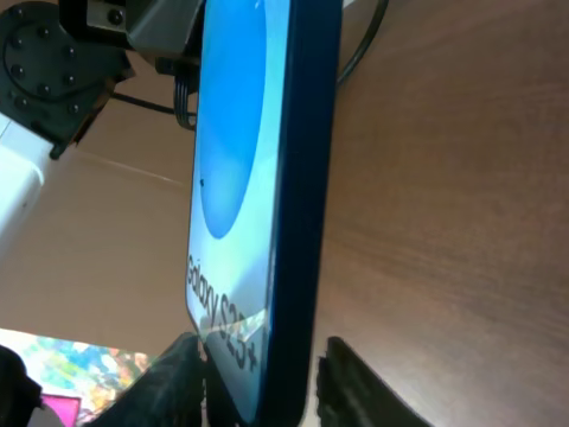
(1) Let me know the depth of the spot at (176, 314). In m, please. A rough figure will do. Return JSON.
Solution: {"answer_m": 0.88}
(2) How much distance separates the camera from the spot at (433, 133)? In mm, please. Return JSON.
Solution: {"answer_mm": 422}
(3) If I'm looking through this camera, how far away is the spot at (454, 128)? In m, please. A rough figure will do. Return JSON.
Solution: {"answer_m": 0.40}
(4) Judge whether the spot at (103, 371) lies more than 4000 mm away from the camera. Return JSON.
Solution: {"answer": false}
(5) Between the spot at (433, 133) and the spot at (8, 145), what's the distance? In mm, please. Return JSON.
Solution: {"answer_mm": 384}
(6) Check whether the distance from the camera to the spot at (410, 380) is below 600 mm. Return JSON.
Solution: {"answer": true}
